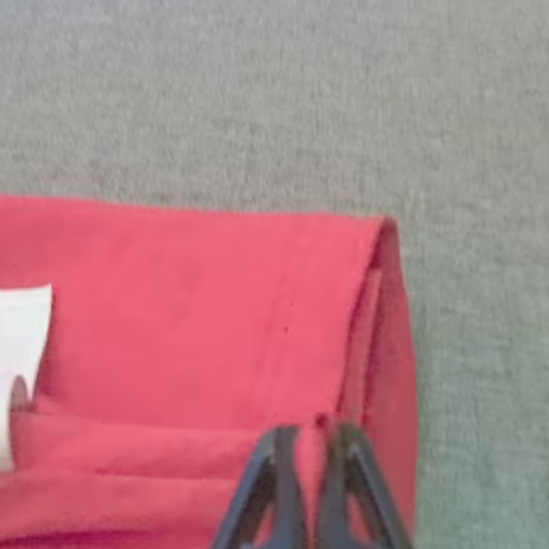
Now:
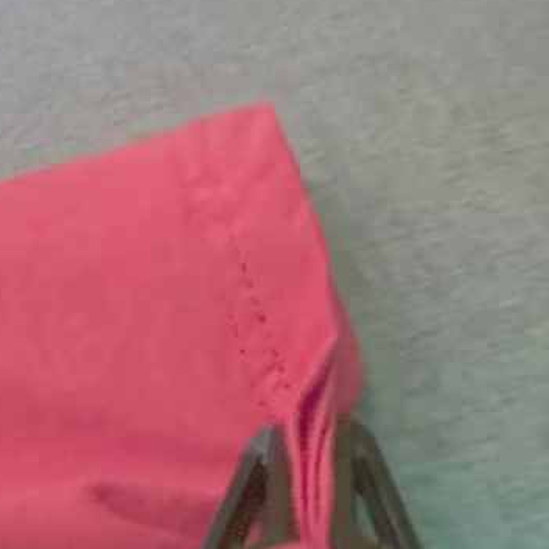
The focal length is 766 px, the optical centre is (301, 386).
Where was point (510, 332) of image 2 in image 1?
out of view
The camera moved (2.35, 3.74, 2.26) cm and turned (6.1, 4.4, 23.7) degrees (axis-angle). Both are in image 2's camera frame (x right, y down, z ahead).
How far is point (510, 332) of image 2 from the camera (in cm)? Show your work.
Match in image 1: out of view, so can't triangulate
Depth by eye ≈ 12.0 cm
